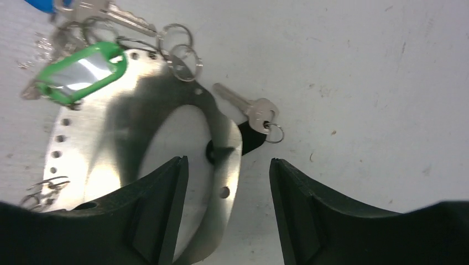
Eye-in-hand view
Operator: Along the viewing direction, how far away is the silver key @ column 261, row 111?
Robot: 178 millimeters.
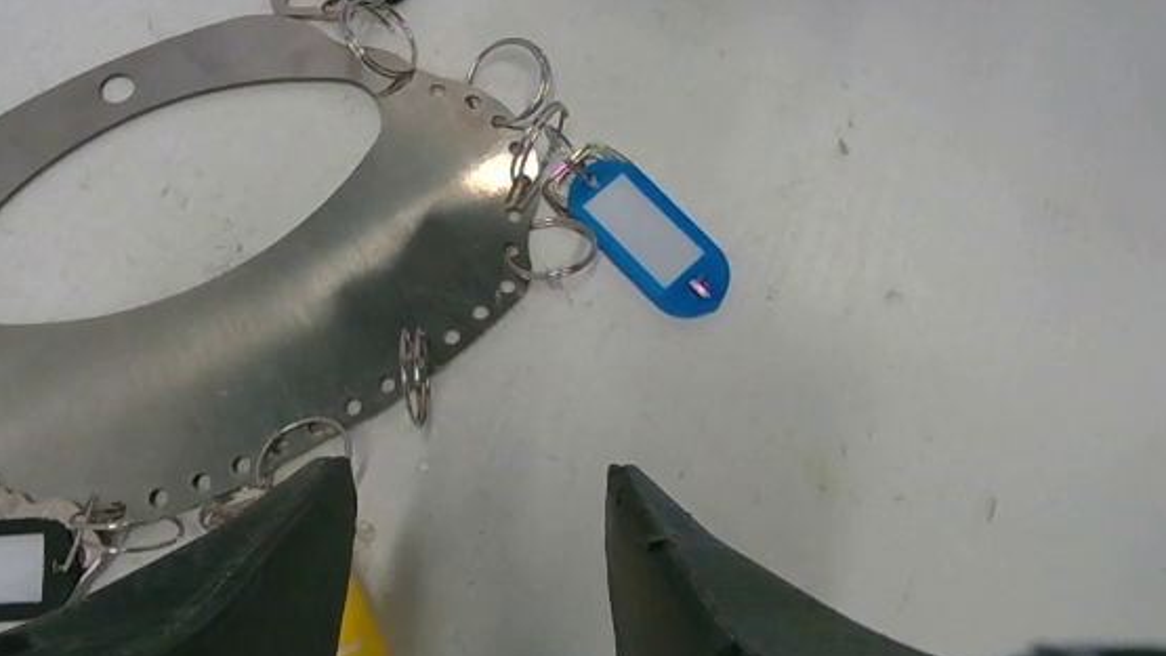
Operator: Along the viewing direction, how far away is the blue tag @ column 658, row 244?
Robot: 230 millimeters.
